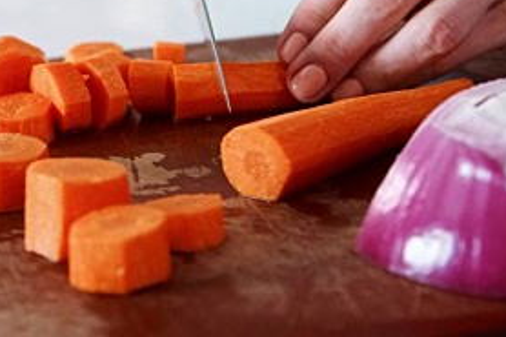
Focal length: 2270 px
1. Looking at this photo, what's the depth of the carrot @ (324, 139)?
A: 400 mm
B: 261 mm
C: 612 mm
C: 612 mm
